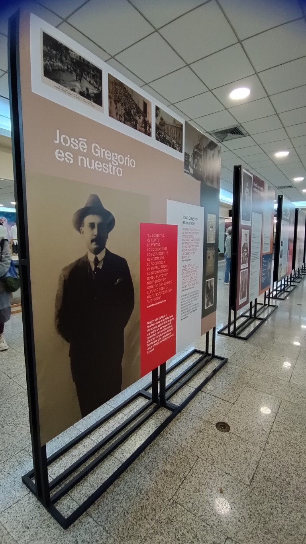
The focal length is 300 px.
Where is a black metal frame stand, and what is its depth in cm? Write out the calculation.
Pixel: (118, 435)
Edges: (42, 502), (214, 350)
Size in pixels = sqrt((214 - 42)**2 + (502 - 350)**2) = 230 px
True size ~ 157.4 cm
Depth = focal length * true size / size in pixels = 300 * 157.4 / 230 = 205.3 cm
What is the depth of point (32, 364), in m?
1.399
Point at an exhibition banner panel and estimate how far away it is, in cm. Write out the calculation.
Pixel: (101, 228)
Edges: (94, 55), (117, 392)
Size in pixels = sqrt((117 - 94)**2 + (392 - 55)**2) = 338 px
True size ~ 178.2 cm
Depth = focal length * true size / size in pixels = 300 * 178.2 / 338 = 158.2 cm
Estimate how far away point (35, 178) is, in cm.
129.5
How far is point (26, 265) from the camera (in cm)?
132.2
